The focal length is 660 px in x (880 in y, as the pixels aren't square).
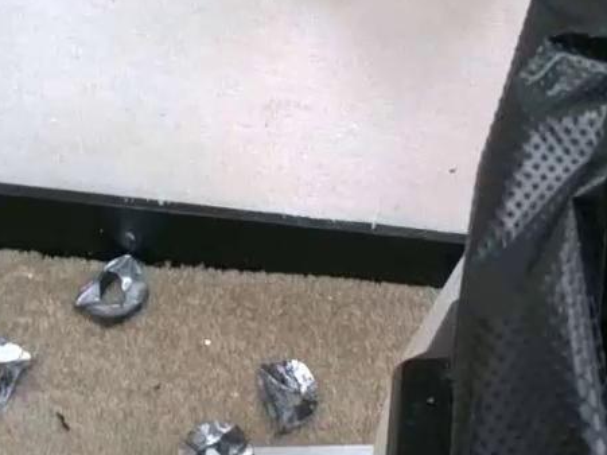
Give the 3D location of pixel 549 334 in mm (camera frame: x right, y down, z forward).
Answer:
(37, 12, 94)

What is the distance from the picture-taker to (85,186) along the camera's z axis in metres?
0.629

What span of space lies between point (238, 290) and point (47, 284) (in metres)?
0.164

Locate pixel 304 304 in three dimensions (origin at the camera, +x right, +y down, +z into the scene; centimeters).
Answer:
(0.3, 5.8, 66.2)

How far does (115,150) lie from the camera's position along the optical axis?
0.613 meters

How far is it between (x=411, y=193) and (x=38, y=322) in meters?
0.341

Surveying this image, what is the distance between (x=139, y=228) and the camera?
64.8 cm

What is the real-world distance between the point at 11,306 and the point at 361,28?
1.142ft

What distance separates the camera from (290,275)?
2.232 feet

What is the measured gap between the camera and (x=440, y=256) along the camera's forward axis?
0.676 metres

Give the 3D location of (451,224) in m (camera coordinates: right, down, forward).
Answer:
(0.152, -0.003, 0.663)

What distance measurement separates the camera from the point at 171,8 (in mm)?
545

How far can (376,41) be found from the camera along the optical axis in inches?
22.01

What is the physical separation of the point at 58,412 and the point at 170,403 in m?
0.083

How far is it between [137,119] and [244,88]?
92 mm

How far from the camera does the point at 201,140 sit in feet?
1.998

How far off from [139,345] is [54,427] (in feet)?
0.282

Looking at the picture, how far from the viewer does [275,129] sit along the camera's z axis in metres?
0.603
